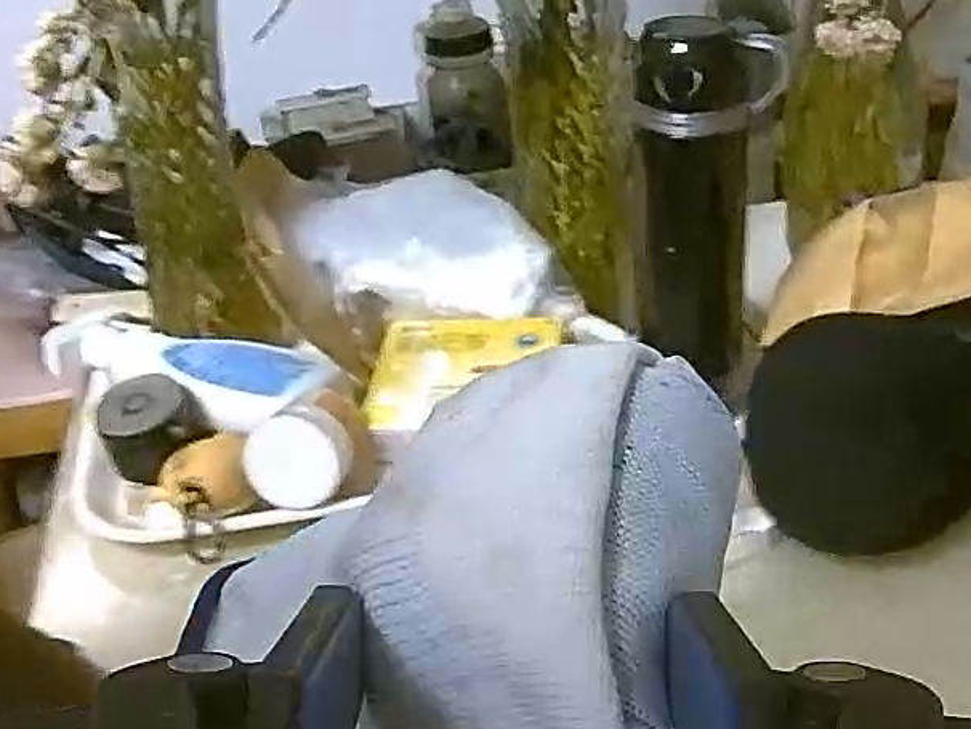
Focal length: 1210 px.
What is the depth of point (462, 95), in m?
1.11
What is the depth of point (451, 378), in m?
0.70
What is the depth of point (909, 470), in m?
0.56
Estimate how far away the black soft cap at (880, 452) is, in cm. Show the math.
Actual size ≈ 11.6 cm
Opposite edges: (880, 316), (880, 553)
Apparent size = 553 - 316 = 237 px
Distance = focal length × actual size / apparent size = 1210 × 11.6 / 237 = 59.2 cm
